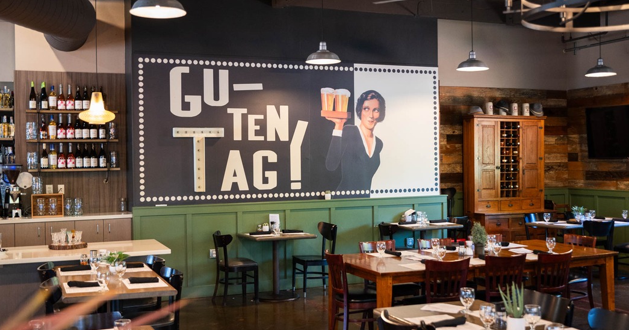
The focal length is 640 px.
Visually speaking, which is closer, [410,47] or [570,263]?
[570,263]

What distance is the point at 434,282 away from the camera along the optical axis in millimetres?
5281

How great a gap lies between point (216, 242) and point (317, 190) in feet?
5.82

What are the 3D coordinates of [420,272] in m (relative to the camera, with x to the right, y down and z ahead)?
(0.87, 0.89, 5.26)

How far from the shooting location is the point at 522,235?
10339 mm

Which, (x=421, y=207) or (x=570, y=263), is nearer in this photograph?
(x=570, y=263)

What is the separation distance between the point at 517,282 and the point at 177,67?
15.9 feet

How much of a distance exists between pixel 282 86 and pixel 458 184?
3.68 metres

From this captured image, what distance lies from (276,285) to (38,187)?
10.3 ft

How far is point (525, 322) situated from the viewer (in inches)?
127

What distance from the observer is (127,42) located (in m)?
8.15

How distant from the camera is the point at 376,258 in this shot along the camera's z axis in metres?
5.91

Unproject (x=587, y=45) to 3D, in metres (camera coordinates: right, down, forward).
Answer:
(4.59, -2.01, 10.65)

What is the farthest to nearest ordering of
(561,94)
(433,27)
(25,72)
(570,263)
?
(561,94) → (433,27) → (25,72) → (570,263)

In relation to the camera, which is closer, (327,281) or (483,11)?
(327,281)

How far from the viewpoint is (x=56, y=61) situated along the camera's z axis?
319 inches

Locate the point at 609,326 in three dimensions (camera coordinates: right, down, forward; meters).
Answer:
(1.51, 0.83, 3.26)

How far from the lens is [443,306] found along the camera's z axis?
12.9 ft

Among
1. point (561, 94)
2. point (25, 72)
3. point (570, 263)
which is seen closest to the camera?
point (570, 263)

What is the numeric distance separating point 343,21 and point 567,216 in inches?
178

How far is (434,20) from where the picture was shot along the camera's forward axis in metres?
9.46

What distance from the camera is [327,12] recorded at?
8.81 metres

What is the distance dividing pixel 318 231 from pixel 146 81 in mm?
2967
